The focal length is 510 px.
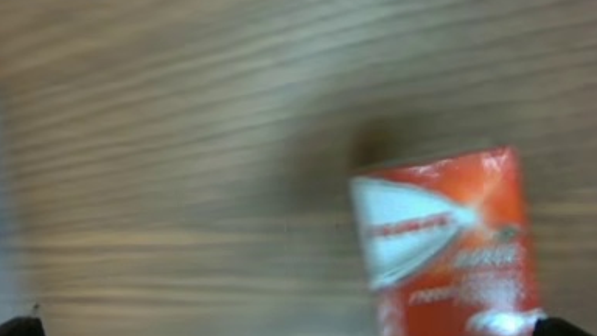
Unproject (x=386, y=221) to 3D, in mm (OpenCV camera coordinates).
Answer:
(38, 23, 222)

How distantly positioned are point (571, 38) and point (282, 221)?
0.528 feet

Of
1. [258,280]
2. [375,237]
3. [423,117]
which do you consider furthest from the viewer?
[258,280]

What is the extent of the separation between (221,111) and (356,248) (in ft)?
0.319

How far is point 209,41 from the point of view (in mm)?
247

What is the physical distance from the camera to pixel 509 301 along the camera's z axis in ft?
0.728

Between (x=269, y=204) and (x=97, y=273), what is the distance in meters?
0.104

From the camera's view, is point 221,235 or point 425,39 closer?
point 425,39

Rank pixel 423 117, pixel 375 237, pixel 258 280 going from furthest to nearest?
pixel 258 280, pixel 423 117, pixel 375 237

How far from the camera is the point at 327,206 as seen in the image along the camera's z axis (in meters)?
0.256

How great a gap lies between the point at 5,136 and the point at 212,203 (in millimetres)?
118

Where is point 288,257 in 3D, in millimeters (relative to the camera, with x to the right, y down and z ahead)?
(-6, 46, 262)

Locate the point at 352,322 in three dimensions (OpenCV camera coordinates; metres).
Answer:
(0.028, 0.081, 0.266)

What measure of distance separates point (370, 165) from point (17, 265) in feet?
0.664

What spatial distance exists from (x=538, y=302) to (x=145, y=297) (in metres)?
0.204

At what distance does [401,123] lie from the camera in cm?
24.6

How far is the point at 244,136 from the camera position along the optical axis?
0.832 feet

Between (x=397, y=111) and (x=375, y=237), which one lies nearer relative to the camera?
(x=375, y=237)

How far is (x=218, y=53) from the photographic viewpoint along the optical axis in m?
0.248

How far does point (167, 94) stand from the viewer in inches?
9.96

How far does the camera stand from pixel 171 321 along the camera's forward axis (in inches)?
10.80

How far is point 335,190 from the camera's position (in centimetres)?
25.4

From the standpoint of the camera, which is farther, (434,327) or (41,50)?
(41,50)
